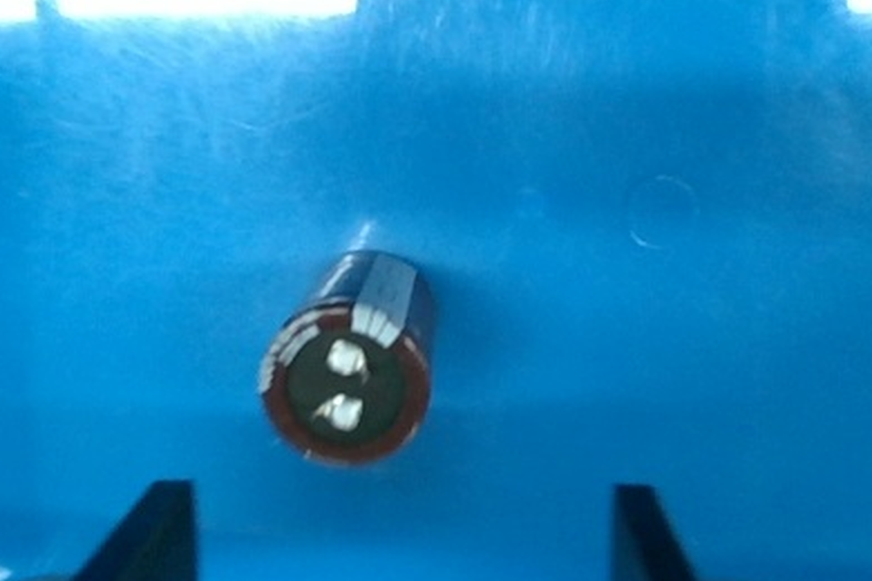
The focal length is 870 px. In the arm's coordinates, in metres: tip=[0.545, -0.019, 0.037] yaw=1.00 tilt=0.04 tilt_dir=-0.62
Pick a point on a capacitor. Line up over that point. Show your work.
Capacitor: pixel (347, 360)
Spot straight below the gripper: (413, 460)
Gap right in the image ≈ -0.008 m
Gap up in the image ≈ 0.039 m
Image right, in the arm's axes = (cos(yaw), sin(yaw)) = (cos(1.00), sin(1.00)) = (0.540, 0.841)
Image up, in the arm's axes = (-sin(yaw), cos(yaw)) = (-0.841, 0.540)
Move = gap right × image right + gap up × image up = -0.008 × (0.540, 0.841) + 0.039 × (-0.841, 0.540) = (-0.037, 0.014) m
Target = tip + move = (0.545, -0.019) + (-0.037, 0.014) = (0.508, -0.005) m
Length of the move = √((-0.037)² + 0.014²) = 0.040 m
Lined up to begin with (within 0.02 m)? 0.040 ≥ 0.02, so no
